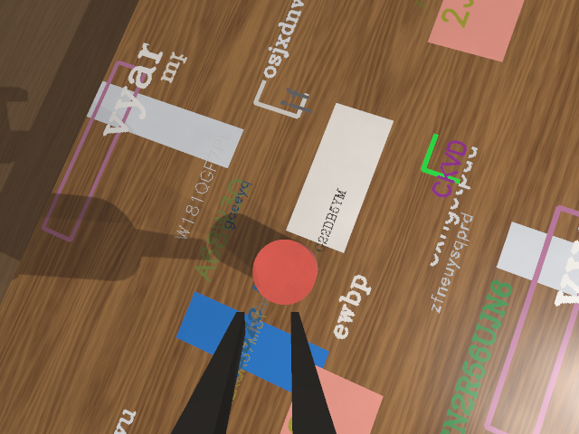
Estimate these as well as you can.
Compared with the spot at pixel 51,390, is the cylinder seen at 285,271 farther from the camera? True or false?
false
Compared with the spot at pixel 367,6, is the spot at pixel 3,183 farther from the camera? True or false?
true
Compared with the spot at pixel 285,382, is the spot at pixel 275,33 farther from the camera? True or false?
true
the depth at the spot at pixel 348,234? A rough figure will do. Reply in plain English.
The spot at pixel 348,234 is at a depth of 9 inches.
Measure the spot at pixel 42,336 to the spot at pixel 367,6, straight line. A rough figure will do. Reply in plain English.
The distance of the spot at pixel 42,336 from the spot at pixel 367,6 is about 15 inches.
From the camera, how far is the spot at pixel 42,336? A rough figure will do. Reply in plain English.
From the viewpoint of this photo, the spot at pixel 42,336 is 9 inches away.
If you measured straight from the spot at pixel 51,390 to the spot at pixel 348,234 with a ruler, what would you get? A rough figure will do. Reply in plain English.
The vector from the spot at pixel 51,390 to the spot at pixel 348,234 has a length of 10 inches.
